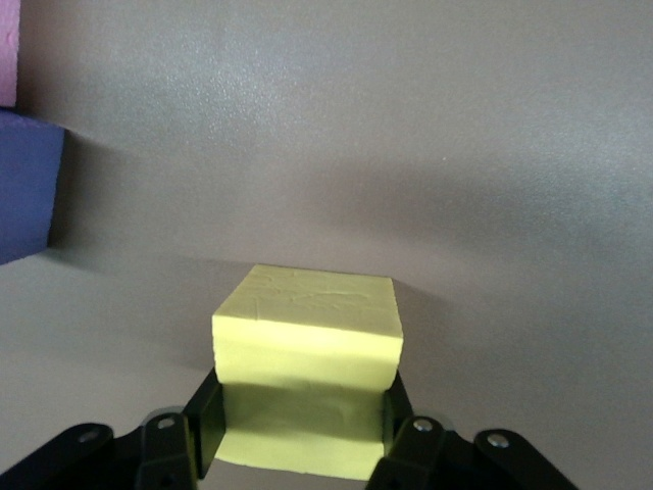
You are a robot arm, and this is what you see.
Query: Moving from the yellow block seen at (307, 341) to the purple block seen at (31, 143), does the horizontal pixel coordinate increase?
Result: no
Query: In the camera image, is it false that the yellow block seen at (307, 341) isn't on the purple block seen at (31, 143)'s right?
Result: yes
